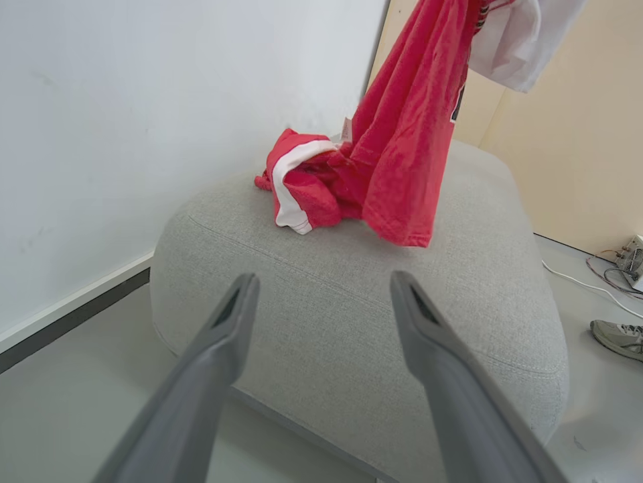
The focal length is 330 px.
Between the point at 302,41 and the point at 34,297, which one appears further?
the point at 302,41

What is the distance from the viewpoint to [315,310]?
14.54 inches

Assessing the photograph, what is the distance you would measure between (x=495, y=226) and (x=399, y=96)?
30.3 cm

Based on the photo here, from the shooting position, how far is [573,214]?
140.9cm

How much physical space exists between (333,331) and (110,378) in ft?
1.414

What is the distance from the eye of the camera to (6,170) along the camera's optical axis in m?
0.412

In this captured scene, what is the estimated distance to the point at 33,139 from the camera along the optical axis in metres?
0.430

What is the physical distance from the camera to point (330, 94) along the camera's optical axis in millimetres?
1257

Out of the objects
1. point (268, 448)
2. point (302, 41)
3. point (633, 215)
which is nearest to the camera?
point (268, 448)

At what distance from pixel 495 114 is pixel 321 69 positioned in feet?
2.552

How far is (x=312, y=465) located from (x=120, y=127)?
638mm

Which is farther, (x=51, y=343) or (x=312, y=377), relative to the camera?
(x=51, y=343)

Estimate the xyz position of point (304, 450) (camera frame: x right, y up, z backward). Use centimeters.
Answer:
(-2.7, -33.9, -50.7)

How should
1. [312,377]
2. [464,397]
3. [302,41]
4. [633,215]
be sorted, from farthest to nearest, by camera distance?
[633,215] → [302,41] → [312,377] → [464,397]

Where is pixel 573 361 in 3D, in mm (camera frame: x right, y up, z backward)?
(665, -316, -829)

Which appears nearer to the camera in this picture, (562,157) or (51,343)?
(51,343)

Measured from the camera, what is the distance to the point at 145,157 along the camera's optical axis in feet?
2.022

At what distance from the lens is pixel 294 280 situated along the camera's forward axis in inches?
14.95

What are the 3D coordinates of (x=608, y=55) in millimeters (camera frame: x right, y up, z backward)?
(1048, 681, -1165)

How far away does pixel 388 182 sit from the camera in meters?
0.344

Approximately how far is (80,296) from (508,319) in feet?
2.274

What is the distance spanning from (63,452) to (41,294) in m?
0.253

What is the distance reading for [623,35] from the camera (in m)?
1.128
